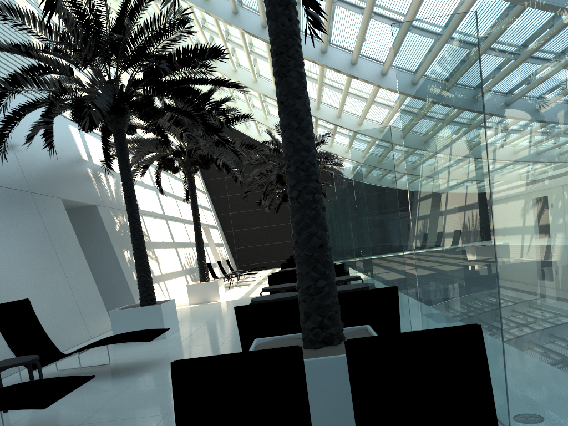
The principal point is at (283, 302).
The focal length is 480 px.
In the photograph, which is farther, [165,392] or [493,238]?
[165,392]

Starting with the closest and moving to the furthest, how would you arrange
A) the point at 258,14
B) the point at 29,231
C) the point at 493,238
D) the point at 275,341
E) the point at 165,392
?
the point at 493,238 → the point at 275,341 → the point at 165,392 → the point at 29,231 → the point at 258,14

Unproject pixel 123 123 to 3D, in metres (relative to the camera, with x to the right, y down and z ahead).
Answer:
(-3.04, -3.41, 9.19)

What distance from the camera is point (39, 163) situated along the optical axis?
10.8 metres

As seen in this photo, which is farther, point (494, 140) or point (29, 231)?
point (29, 231)

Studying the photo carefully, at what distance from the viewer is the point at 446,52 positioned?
2933 mm

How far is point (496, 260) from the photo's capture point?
3063mm

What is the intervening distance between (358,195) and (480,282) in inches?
118

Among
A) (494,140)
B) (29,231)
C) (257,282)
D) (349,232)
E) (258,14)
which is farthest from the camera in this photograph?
(257,282)

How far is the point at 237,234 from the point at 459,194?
31.4 metres

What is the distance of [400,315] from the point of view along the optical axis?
5978 mm

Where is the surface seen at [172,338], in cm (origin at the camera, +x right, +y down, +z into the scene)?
(-208, 66, 903)

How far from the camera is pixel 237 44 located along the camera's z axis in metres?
17.5

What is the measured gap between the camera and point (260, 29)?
14.4 metres

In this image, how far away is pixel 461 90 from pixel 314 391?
2.10 metres

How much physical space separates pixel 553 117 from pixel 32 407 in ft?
12.6

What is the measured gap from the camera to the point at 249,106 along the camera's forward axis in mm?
25657

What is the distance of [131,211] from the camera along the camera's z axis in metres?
9.36

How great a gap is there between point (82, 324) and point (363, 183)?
278 inches

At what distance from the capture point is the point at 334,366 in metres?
3.20

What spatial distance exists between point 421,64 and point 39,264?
856 centimetres

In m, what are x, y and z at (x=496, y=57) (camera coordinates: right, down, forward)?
(1.19, -1.38, 2.71)

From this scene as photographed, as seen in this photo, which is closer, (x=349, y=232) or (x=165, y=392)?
(x=165, y=392)
